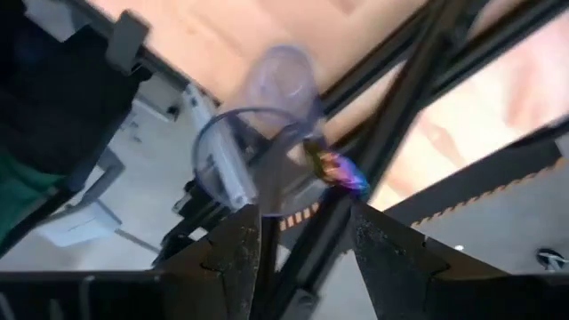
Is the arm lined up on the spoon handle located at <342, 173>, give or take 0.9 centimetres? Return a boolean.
False
